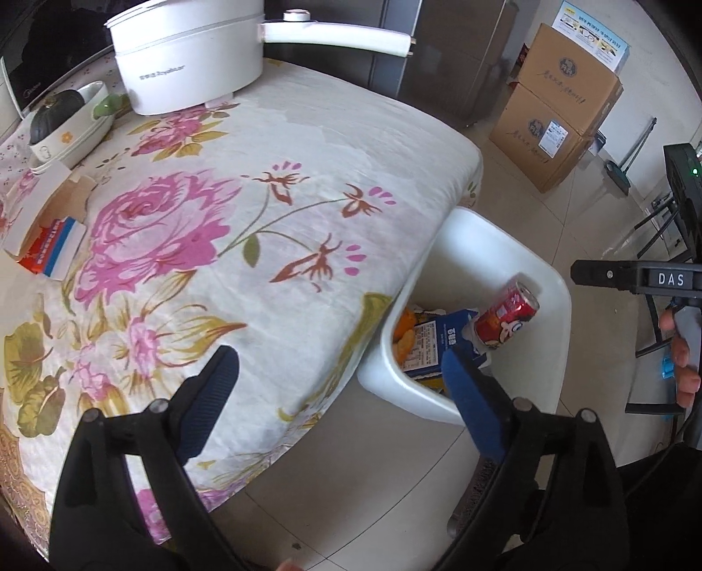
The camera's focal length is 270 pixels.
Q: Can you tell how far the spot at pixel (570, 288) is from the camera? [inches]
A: 23.3 inches
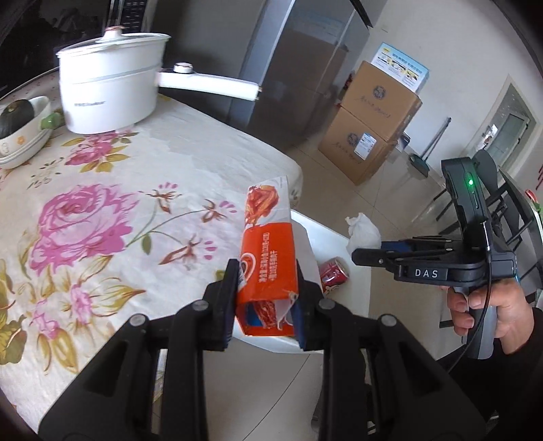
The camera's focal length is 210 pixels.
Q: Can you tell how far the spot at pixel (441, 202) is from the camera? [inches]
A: 60.1 inches
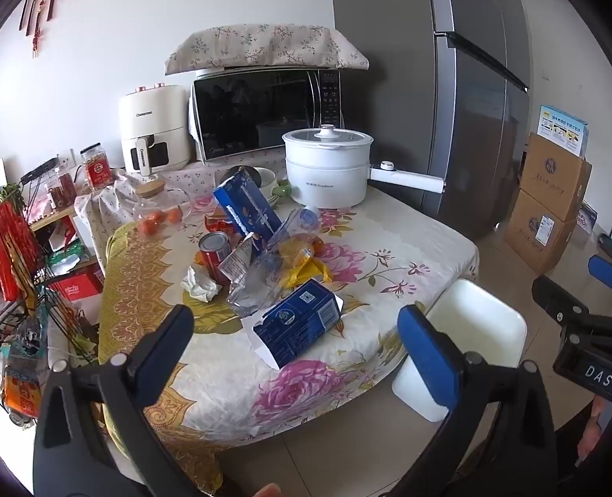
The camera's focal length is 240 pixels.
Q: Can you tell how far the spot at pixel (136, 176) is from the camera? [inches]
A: 23.5 inches
